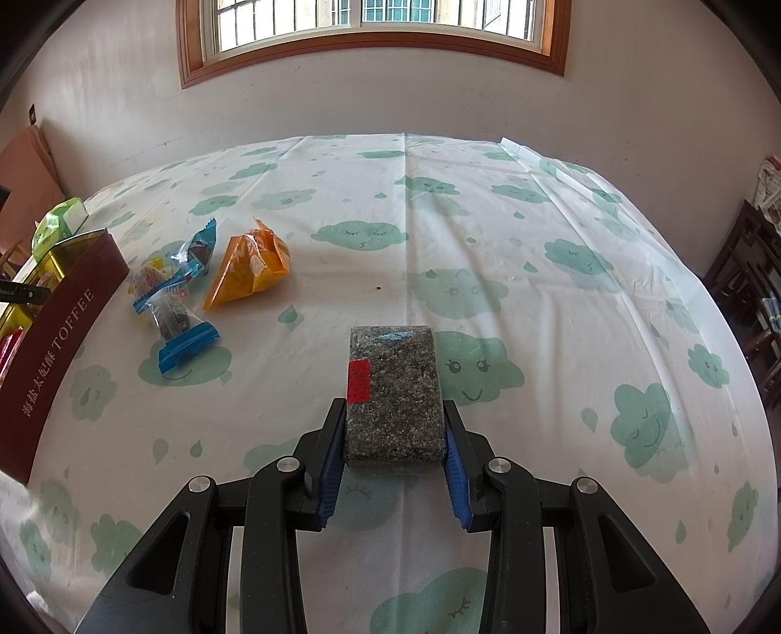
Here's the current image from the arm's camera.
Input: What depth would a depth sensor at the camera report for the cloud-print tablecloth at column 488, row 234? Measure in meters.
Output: 0.227 m.
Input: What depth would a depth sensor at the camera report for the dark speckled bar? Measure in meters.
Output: 0.109 m.
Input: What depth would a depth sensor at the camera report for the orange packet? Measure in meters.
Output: 0.163 m.
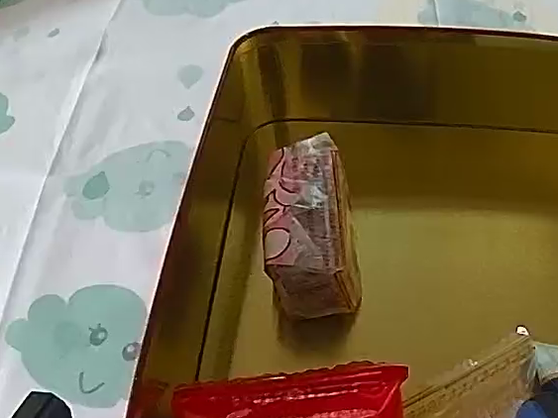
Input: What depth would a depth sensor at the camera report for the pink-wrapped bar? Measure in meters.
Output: 0.176 m.
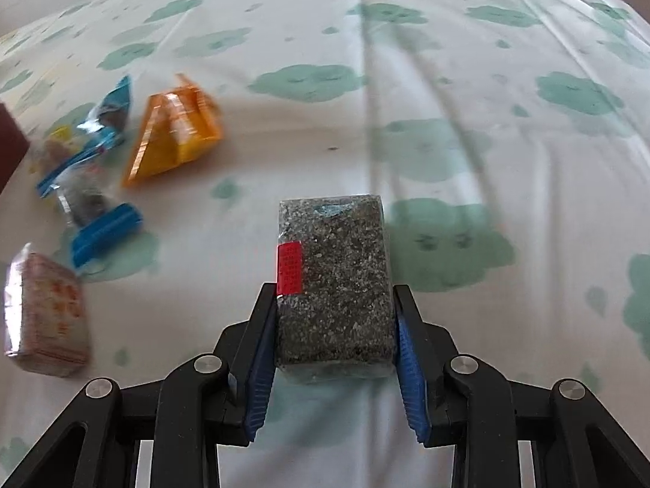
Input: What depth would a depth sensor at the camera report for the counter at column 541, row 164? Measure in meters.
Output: 0.167 m.
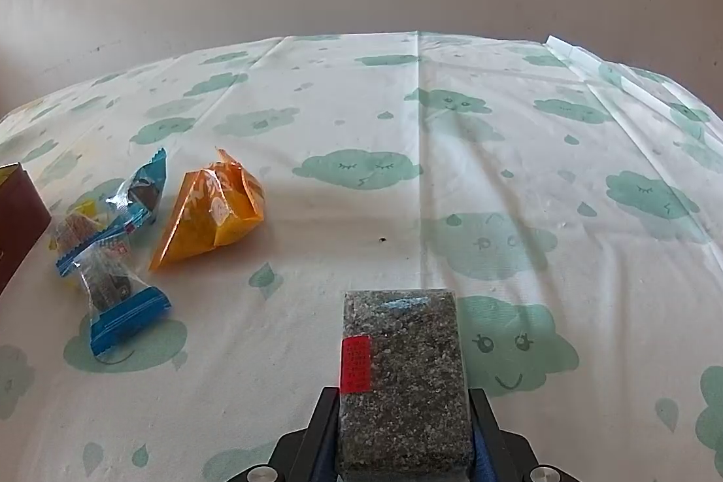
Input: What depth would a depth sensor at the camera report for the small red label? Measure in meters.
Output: 0.111 m.
